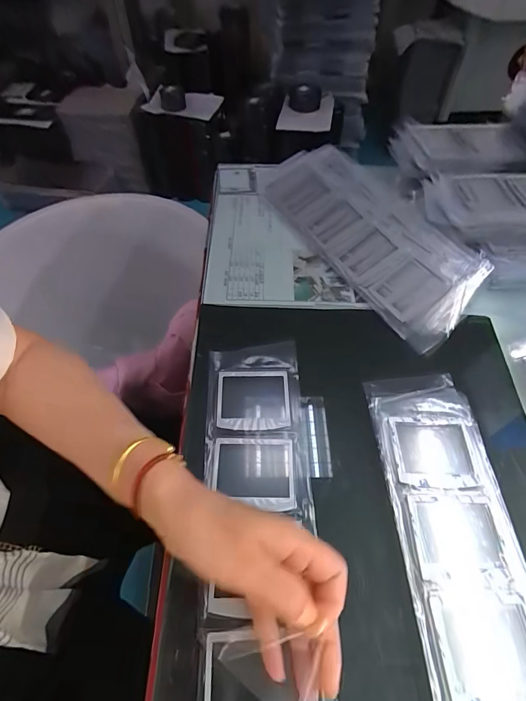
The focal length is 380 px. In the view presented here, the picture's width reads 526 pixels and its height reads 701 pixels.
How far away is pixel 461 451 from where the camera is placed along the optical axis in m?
0.33

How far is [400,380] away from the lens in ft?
1.23

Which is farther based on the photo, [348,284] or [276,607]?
[348,284]

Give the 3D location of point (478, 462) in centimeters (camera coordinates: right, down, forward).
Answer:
(18.0, 9.4, 32.0)

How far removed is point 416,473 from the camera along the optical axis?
31.3 cm

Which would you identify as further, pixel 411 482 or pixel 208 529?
pixel 411 482

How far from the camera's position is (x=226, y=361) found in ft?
1.25

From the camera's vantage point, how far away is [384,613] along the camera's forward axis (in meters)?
0.26

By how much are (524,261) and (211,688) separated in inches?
19.69

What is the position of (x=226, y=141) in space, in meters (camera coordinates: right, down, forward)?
(-0.164, -0.945, 1.730)

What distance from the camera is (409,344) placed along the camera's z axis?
40.4 centimetres

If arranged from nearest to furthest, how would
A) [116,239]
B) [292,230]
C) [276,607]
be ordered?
[276,607], [292,230], [116,239]

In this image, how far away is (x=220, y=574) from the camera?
0.22 metres

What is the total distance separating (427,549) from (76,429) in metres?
0.28

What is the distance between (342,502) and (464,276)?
28.0 centimetres

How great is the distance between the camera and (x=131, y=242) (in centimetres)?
101.7

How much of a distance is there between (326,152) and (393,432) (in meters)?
0.44

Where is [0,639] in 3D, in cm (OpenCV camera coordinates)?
(-19.3, 21.2, 28.2)

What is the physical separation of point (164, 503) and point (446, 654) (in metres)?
0.20

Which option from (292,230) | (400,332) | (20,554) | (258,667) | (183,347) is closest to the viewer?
(258,667)

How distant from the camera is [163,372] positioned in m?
0.61

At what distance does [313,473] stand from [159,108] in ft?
5.88

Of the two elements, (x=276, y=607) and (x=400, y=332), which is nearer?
(x=276, y=607)
